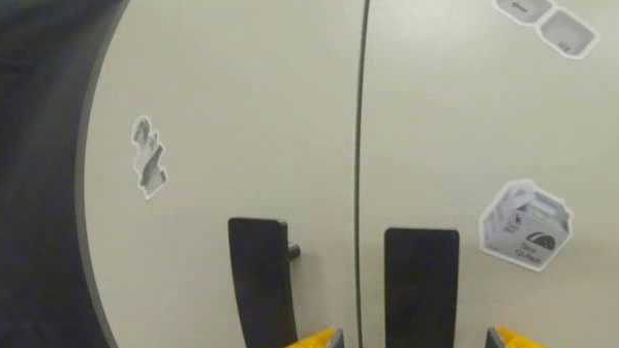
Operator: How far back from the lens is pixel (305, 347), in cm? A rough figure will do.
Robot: 13 centimeters
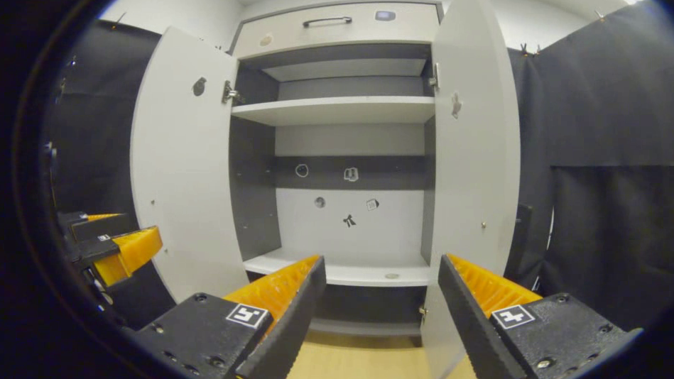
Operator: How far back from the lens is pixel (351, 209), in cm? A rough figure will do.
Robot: 80 centimeters
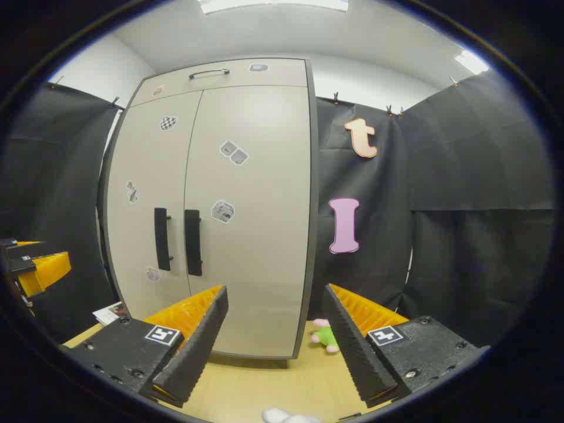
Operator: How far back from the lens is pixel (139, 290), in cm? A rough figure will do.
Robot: 35 centimeters
